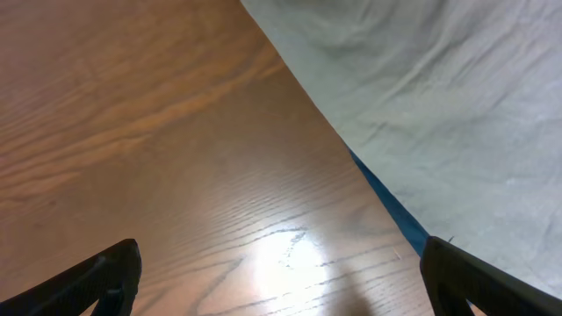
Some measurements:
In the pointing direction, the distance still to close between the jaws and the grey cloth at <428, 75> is 23.5 centimetres.
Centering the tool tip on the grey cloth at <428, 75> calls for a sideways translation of 15.5 centimetres to the right.
